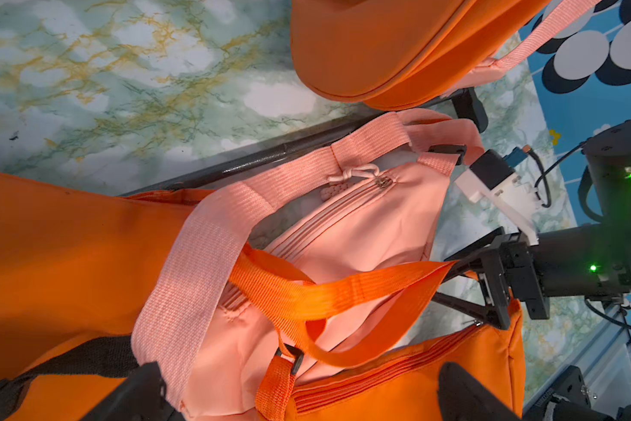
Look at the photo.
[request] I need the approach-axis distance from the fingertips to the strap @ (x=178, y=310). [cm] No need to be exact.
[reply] 7
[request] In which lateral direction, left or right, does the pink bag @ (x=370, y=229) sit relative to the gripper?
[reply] right
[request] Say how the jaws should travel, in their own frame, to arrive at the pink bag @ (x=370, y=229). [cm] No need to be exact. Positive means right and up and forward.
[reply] 8, -6, 19
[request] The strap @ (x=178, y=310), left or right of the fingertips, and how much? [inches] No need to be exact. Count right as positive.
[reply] -3
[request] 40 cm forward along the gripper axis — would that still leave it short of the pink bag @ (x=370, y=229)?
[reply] No.
